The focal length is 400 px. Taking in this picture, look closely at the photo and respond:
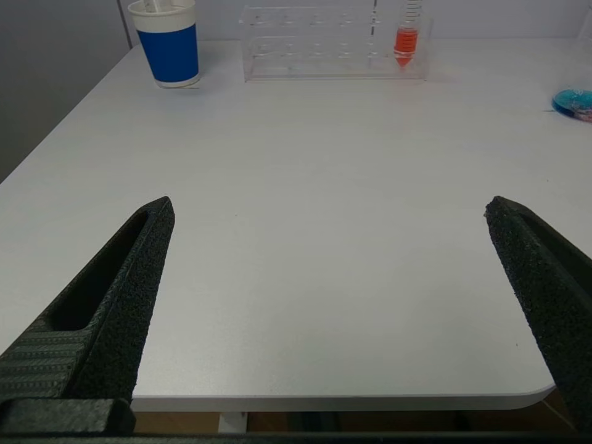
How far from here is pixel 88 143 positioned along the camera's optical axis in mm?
416

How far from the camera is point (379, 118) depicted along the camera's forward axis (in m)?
0.45

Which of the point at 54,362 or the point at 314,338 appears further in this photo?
the point at 314,338

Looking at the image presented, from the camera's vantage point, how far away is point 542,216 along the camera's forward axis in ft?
1.04

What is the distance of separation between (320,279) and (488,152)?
0.767 feet

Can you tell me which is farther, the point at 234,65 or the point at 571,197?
the point at 234,65

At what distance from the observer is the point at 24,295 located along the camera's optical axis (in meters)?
0.27

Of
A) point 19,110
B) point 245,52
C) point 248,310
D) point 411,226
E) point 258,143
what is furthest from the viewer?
point 19,110

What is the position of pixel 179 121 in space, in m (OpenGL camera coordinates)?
(-0.132, 0.114, -0.449)

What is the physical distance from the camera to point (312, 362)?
0.738 feet

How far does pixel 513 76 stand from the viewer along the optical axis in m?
0.53

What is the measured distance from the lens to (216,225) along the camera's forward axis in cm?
31.5

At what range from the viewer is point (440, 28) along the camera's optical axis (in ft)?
2.13

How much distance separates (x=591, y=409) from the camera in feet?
0.25

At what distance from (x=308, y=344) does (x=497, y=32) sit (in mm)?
657

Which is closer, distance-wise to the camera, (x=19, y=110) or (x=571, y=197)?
(x=571, y=197)

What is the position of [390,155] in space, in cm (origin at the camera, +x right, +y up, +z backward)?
(9.2, 6.5, -38.7)

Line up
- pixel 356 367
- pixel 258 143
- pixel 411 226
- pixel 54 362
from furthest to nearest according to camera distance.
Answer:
pixel 258 143
pixel 411 226
pixel 356 367
pixel 54 362

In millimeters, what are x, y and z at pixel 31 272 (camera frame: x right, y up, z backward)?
(-187, -36, -282)

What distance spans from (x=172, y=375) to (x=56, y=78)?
2.464 ft

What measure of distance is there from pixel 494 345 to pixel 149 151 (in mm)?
345

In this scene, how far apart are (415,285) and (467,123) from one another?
24.9 cm

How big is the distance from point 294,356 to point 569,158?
33.3 centimetres
